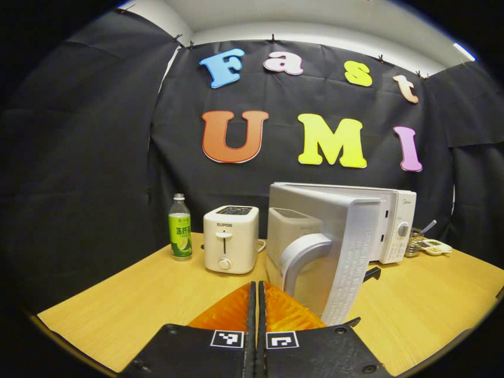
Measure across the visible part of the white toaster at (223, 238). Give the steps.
True span: about 12.0 cm
Edges: (204, 238), (257, 240)
Span in the image = sqrt((257 - 204)^2 + (240 - 238)^2) = 53 px
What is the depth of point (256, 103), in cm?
76.2
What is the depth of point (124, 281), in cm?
28.4
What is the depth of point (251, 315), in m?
0.088
